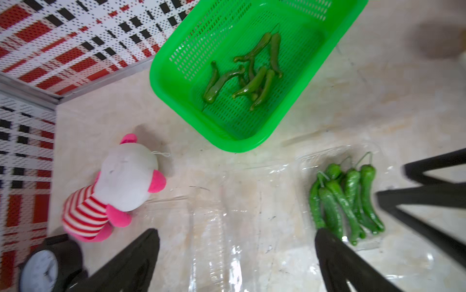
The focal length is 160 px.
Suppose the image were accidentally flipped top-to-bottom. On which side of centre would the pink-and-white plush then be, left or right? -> left
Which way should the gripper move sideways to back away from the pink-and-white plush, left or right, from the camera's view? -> right
